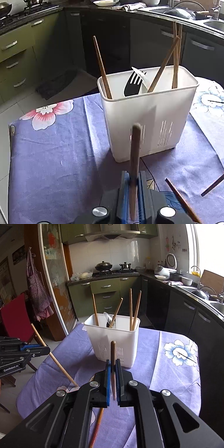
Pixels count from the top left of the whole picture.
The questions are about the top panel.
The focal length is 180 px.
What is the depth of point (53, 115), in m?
0.435
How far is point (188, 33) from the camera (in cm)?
78.8
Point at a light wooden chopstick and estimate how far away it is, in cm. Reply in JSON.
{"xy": [134, 158], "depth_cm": 11.3}
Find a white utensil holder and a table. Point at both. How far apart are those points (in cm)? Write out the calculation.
White utensil holder: pixel (148, 114), depth: about 26.3 cm
Table: pixel (52, 164), depth: about 34.2 cm
Offset in the image plane: about 21.0 cm
Depth offset = 34.2 - 26.3 = 7.9 cm
Total distance = sqrt(offset in the image plane^2 + depth offset^2) = sqrt(21.0^2 + 7.9^2) = 22.4 cm
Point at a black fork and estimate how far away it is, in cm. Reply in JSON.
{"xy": [133, 84], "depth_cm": 28.2}
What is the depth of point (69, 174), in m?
0.328
